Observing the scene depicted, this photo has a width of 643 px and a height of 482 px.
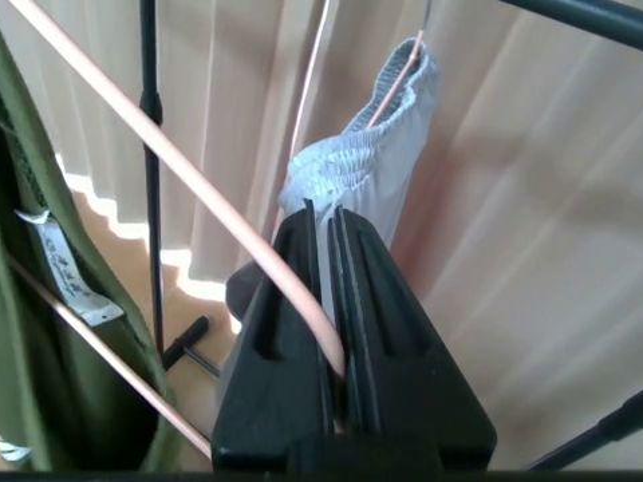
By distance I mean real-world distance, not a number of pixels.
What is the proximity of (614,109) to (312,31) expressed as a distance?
17.38 inches

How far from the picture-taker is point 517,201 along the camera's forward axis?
73.1 centimetres

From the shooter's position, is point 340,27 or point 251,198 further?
point 251,198

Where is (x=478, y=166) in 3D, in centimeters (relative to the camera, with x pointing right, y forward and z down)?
(25.5, 72.8, -12.1)

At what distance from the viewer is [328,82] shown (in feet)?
2.43

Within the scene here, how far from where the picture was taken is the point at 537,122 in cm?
64.2

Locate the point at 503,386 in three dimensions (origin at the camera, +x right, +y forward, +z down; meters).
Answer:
(0.399, 0.983, 0.322)

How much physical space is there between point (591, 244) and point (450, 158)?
25.5 centimetres

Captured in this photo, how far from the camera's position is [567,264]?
748mm

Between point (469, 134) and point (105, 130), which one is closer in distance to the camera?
point (469, 134)

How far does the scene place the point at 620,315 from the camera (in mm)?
735

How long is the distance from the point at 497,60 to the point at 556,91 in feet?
0.29

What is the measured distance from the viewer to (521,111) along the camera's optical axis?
0.64 metres

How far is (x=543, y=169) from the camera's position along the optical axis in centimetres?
68.0

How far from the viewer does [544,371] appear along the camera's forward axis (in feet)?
2.91

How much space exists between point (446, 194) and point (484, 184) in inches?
2.74

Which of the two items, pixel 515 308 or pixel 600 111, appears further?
pixel 515 308

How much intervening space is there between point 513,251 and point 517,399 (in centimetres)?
38.4

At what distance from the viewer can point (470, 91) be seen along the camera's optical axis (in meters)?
0.66

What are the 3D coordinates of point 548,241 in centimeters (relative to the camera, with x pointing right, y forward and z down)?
(37.5, 74.5, 0.2)

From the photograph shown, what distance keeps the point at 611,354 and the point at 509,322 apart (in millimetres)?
170
